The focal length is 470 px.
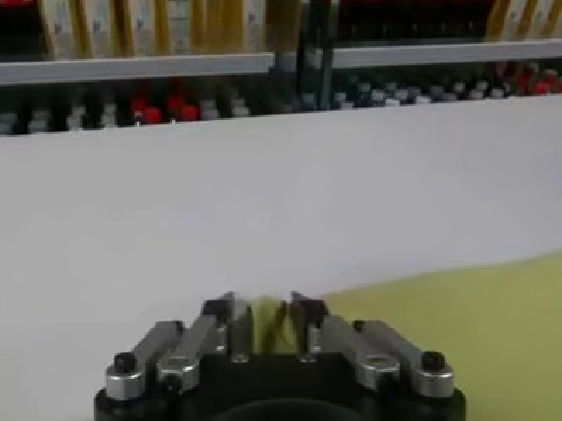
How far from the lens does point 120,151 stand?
375 mm

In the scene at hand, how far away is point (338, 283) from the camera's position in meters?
0.262

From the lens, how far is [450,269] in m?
0.282

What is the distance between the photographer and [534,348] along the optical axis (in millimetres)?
235

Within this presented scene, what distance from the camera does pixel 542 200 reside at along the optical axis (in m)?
0.360

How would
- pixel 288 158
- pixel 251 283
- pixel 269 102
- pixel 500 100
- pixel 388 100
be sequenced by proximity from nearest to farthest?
1. pixel 251 283
2. pixel 288 158
3. pixel 500 100
4. pixel 269 102
5. pixel 388 100

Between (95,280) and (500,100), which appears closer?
(95,280)

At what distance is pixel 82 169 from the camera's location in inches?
13.50

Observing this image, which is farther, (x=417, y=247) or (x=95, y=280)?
(x=417, y=247)

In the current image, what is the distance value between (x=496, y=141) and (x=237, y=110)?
0.689m

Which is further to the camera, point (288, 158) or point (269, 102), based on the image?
point (269, 102)

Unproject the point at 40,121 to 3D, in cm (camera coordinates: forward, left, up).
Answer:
(92.9, 50.9, 18.7)

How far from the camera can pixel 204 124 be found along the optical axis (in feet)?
1.410

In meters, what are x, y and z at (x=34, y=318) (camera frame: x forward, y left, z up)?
(0.218, 0.121, -0.053)

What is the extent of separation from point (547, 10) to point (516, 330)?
1.139 metres

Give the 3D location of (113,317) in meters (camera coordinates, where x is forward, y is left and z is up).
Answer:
(0.225, 0.084, -0.053)

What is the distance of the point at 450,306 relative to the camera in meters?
0.254

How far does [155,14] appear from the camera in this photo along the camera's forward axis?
84.2 cm

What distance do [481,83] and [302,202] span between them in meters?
1.163

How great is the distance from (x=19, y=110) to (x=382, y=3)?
0.825m

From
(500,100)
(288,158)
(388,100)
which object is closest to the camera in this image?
(288,158)

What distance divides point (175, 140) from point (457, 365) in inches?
11.00

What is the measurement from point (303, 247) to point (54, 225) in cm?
15.7
